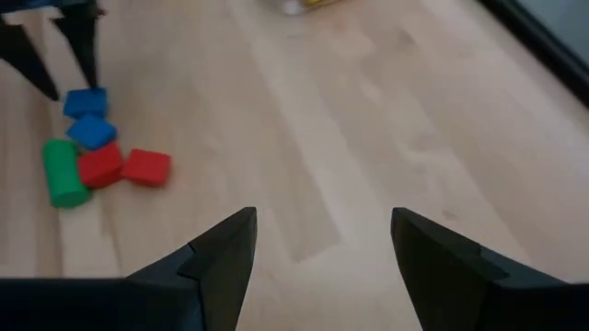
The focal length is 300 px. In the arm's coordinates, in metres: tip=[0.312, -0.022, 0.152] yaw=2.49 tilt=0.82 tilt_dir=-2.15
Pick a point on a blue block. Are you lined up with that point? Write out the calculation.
Blue block: at (90, 131)
Where the gripper would land if lowered straight down: (325, 270)
Gap right in the image ≈ -0.228 m
Gap up in the image ≈ 0.127 m
Image right, in the arm's axes = (cos(yaw), sin(yaw)) = (cos(2.49), sin(2.49)) = (-0.795, 0.606)
Image up, in the arm's axes = (-sin(yaw), cos(yaw)) = (-0.606, -0.795)
Move = gap right * image right + gap up * image up = -0.228 * (-0.795, 0.606) + 0.127 * (-0.606, -0.795) = (0.104, -0.239) m
Goal = tip + move = (0.312, -0.022) + (0.104, -0.239) = (0.416, -0.261) m
Distance to move = sqrt(0.104^2 + (-0.239)^2) = 0.261 m
Lined up (within 0.02 m)? 0.261 >= 0.02, so no
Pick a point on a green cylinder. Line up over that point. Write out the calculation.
Green cylinder: at (68, 192)
Where the gripper would land if lowered straight down: (325, 270)
Gap right in the image ≈ -0.224 m
Gap up in the image ≈ 0.062 m
Image right, in the arm's axes = (cos(yaw), sin(yaw)) = (cos(2.49), sin(2.49)) = (-0.795, 0.606)
Image up, in the arm's axes = (-sin(yaw), cos(yaw)) = (-0.606, -0.795)
Move = gap right * image right + gap up * image up = -0.224 * (-0.795, 0.606) + 0.062 * (-0.606, -0.795) = (0.141, -0.185) m
Goal = tip + move = (0.312, -0.022) + (0.141, -0.185) = (0.453, -0.207) m
Distance to move = sqrt(0.141^2 + (-0.185)^2) = 0.233 m
Already lined up (within 0.02 m)? 0.233 >= 0.02, so no
